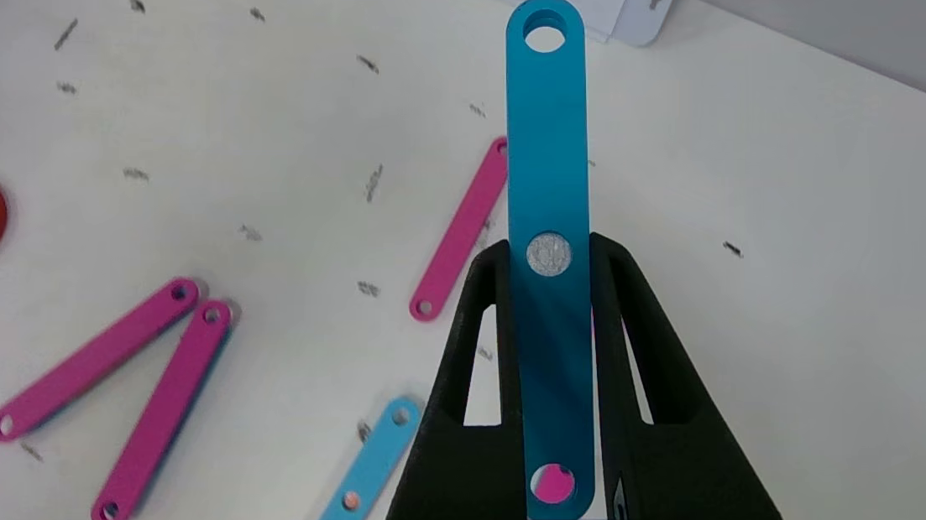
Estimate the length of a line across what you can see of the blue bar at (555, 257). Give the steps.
Physical span ≈ 1.8 cm
Endpoints: (510, 259), (588, 257)
Span in pixels = √((588 - 510)² + (259 - 257)²) = 78 px
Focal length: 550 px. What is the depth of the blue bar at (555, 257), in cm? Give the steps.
Distance from the camera = focal length × physical span / span in pixels = 550 × 1.8 / 78 = 12.7 cm
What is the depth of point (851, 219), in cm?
34.2
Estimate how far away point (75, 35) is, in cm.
37.3
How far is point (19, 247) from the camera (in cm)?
33.1
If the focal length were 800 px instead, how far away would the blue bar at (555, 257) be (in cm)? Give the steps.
Distance from the camera = focal length × physical span / span in pixels = 800 × 1.8 / 78 = 18.5 cm
